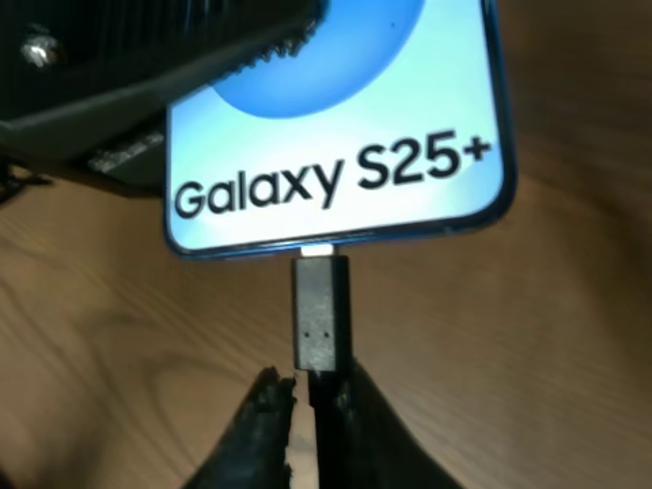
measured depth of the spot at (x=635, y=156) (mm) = 261
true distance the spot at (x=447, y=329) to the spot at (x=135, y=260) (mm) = 277
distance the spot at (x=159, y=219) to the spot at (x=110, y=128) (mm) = 314
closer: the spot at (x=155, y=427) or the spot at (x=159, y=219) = spot at (x=155, y=427)
